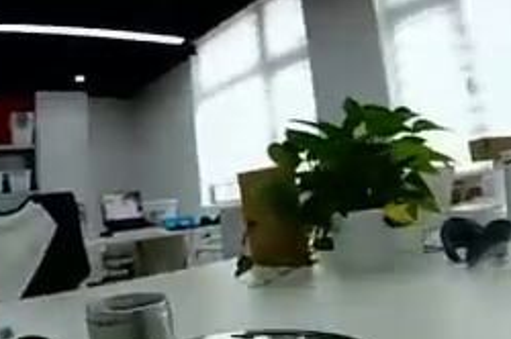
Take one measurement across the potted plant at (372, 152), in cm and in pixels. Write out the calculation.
Actual size ≈ 32.3 cm
Edge pixels: (309, 229), (409, 110)
Apparent size = √((409 - 309)² + (229 - 110)²) = 155 px
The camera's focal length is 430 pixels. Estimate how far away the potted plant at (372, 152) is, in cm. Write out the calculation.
Distance from the camera = focal length · actual size / apparent size = 430 · 32.3 / 155 = 89.6 cm
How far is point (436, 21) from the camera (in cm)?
238.4
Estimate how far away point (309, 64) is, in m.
3.186
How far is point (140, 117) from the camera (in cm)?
549.7
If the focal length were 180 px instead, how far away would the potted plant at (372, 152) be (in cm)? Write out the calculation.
Distance from the camera = focal length · actual size / apparent size = 180 · 32.3 / 155 = 37.5 cm
